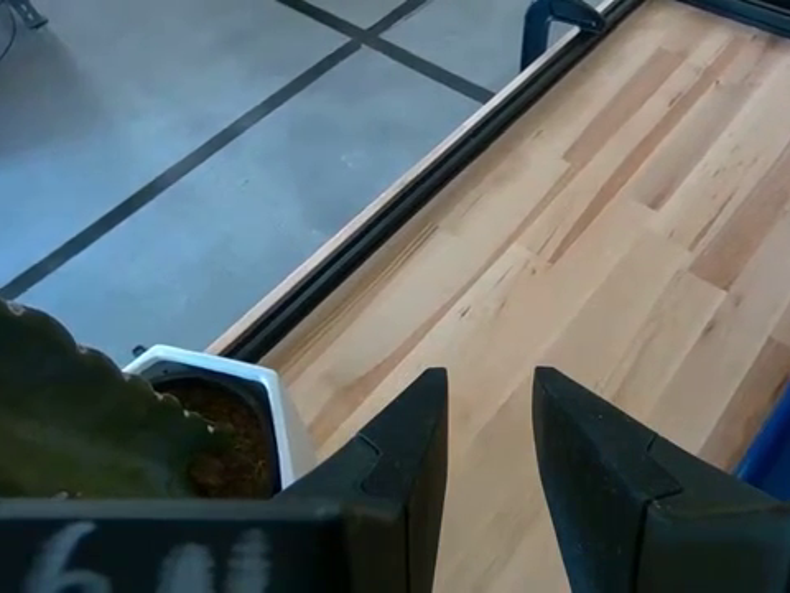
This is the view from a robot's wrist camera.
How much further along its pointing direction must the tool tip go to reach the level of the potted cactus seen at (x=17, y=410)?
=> 2 inches
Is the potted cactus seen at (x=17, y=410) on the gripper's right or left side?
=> left
